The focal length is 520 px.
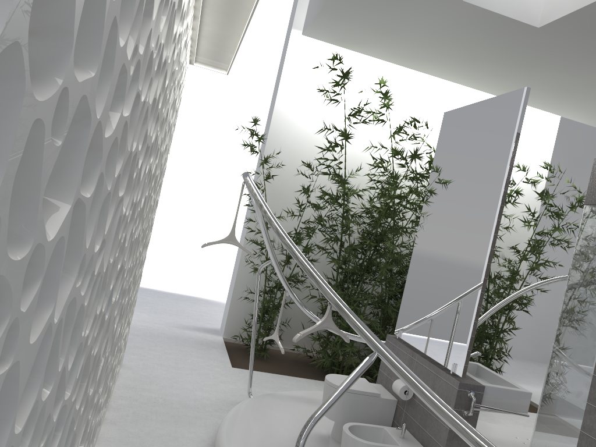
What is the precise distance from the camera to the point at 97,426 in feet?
10.7

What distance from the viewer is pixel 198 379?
5250 mm

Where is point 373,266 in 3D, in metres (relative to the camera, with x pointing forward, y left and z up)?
(6.96, -1.02, -0.59)

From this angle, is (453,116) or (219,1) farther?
(453,116)

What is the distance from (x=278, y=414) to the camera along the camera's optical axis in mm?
4400

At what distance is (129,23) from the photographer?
3.58ft

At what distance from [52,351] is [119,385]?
391cm

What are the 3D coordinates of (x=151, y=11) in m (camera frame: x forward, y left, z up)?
(1.40, 0.40, 0.58)

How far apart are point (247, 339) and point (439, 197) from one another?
3429 mm

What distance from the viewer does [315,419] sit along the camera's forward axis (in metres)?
2.18

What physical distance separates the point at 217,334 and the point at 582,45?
18.2ft

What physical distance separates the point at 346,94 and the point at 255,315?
12.4 ft

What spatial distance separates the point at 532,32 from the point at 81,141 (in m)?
4.98

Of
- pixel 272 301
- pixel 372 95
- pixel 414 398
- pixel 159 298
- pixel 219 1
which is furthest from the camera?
pixel 159 298

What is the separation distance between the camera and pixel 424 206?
14.7 ft

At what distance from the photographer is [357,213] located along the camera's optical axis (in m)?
6.94

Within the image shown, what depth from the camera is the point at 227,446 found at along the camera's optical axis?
142 inches

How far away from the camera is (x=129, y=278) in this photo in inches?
125

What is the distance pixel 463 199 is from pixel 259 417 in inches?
94.0

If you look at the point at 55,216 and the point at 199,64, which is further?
the point at 199,64

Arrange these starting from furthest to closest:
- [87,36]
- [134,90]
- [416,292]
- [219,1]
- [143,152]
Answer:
1. [416,292]
2. [219,1]
3. [143,152]
4. [134,90]
5. [87,36]

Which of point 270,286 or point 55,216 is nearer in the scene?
point 55,216

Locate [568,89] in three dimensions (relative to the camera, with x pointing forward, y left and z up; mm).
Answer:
(6067, -3178, 1570)
